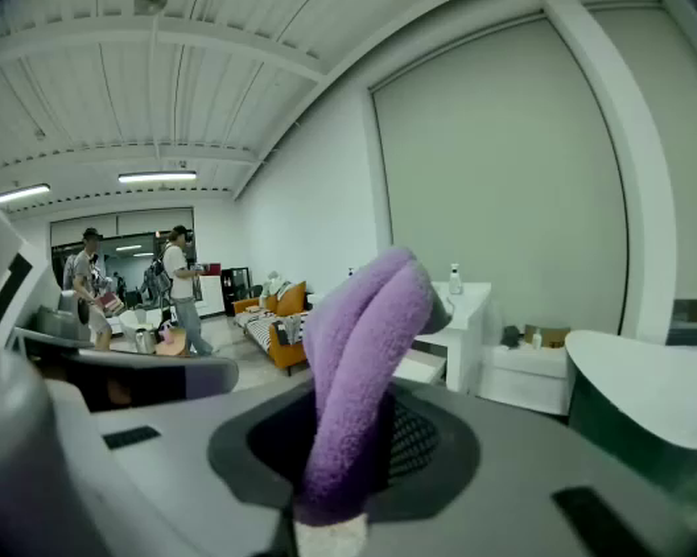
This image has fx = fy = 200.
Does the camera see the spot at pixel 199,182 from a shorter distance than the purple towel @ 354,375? No
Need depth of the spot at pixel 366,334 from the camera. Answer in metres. Close to 0.083m.
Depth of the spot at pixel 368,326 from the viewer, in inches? About 3.3in.
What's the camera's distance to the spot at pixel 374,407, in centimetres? It's 7.7cm away.
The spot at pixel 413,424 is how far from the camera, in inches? The camera is 2.6in from the spot at pixel 413,424.
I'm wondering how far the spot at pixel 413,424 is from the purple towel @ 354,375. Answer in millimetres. 31mm or so.
